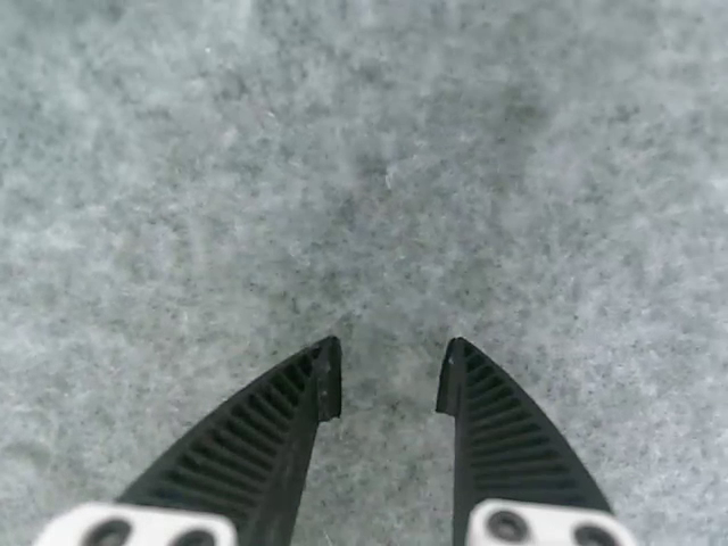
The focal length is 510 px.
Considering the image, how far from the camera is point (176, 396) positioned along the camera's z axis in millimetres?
126

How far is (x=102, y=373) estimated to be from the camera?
0.125 metres

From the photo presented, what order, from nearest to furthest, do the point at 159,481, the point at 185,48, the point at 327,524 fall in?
the point at 159,481
the point at 185,48
the point at 327,524

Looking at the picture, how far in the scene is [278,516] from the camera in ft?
0.281

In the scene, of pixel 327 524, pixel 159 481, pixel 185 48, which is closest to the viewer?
pixel 159 481

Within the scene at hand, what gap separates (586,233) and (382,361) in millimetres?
59

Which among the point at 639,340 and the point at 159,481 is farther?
the point at 639,340

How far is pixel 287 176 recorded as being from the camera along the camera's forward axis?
0.119m

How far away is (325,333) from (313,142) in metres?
0.046

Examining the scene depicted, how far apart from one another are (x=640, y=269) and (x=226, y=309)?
0.103 meters

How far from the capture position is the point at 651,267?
0.129 metres

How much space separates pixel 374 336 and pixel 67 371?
7.5 cm

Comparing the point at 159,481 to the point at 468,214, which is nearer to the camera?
the point at 159,481

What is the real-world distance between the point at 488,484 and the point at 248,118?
9.0 cm

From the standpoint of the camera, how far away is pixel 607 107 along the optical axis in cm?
12.1

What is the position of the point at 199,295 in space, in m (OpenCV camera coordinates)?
(-0.042, 0.005, 0.122)

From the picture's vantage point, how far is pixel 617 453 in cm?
13.7

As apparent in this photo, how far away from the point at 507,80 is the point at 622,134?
1.22 inches

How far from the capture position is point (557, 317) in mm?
130

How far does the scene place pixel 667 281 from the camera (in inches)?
5.12

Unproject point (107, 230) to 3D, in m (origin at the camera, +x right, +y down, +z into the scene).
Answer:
(-0.062, -0.010, 0.119)

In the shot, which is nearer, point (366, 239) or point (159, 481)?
point (159, 481)

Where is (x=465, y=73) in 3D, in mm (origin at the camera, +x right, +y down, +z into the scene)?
(20, -46, 118)
